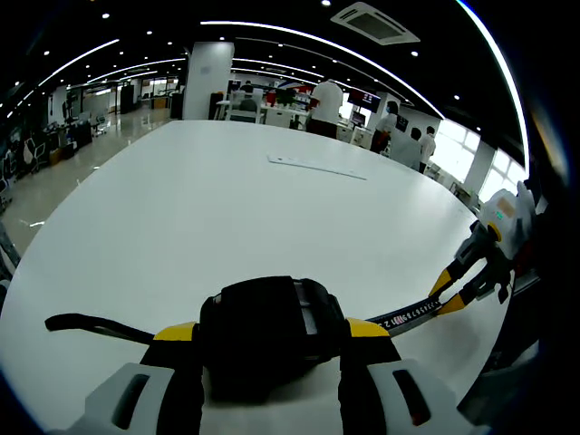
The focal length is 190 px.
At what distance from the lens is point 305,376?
0.12 m

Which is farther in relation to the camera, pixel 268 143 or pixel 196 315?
pixel 268 143

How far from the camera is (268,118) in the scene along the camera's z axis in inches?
110.99

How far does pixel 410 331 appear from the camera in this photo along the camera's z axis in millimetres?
157

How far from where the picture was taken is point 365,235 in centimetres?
27.7

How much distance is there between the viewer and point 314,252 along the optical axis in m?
0.23

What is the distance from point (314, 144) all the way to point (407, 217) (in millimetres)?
440

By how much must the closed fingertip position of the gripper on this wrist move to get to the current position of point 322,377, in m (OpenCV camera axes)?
(0.031, 0.062, 0.004)

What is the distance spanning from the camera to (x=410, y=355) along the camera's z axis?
13.3 centimetres

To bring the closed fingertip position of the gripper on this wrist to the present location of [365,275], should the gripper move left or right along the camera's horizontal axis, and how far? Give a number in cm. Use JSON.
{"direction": "right", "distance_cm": 10.0}

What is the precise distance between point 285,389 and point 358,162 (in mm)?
657

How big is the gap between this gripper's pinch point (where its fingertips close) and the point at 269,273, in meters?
0.08

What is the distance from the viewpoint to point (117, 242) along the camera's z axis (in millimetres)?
175

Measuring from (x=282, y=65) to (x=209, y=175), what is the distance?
690.4cm

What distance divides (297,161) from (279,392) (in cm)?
46.3

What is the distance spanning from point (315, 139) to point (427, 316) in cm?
75.9

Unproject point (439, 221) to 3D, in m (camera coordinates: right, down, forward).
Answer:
(0.444, -0.022, 0.401)

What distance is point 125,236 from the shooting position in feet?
0.61

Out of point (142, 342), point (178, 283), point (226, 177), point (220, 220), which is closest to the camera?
point (142, 342)

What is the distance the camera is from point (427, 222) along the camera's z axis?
0.37 m

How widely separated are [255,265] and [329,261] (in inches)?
3.47

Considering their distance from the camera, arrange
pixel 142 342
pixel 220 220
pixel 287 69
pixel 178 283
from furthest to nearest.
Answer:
pixel 287 69 → pixel 220 220 → pixel 178 283 → pixel 142 342

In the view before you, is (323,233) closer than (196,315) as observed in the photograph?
No

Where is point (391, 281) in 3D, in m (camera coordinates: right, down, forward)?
(0.143, 0.067, 0.211)

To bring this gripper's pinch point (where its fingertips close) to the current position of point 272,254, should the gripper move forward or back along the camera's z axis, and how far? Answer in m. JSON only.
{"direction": "forward", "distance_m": 0.099}

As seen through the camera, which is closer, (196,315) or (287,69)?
(196,315)

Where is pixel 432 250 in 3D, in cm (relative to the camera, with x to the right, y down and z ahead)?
(29.6, 4.1, 28.4)
